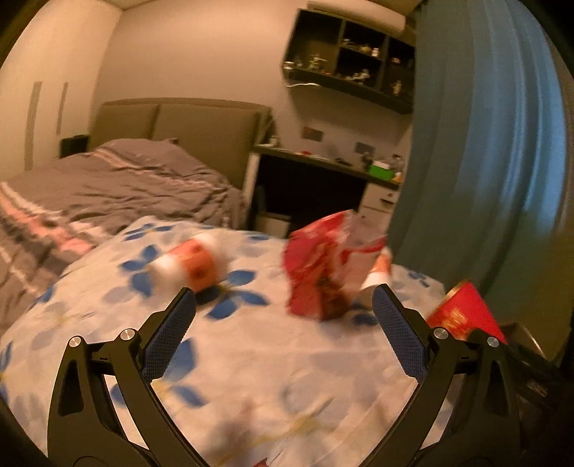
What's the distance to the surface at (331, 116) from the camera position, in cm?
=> 156.4 cm.
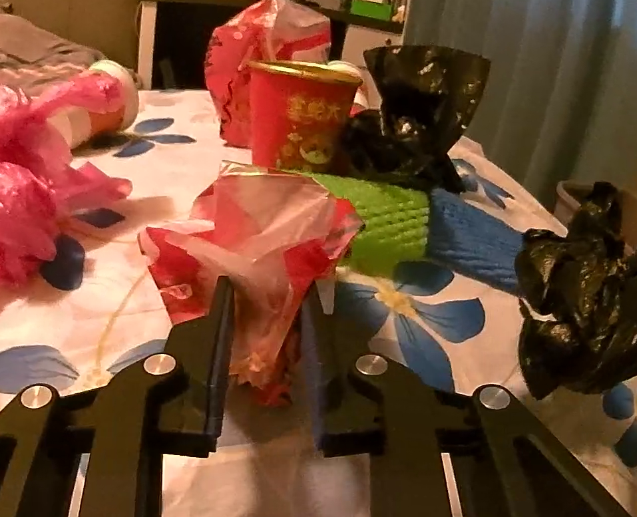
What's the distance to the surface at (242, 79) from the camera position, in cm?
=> 30.9 cm.
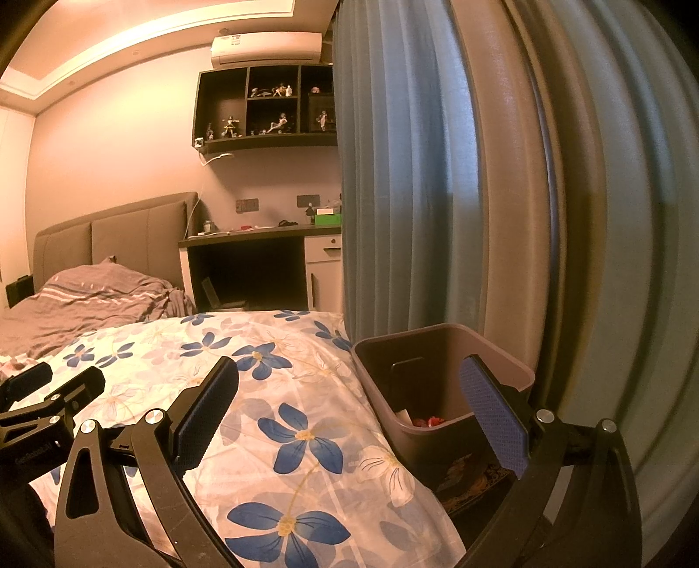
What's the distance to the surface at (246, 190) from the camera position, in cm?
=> 177.0 cm.
